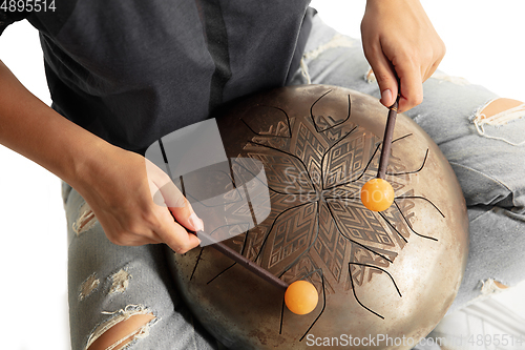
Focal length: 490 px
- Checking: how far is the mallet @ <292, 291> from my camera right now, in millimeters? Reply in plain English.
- Close to 485 millimetres.
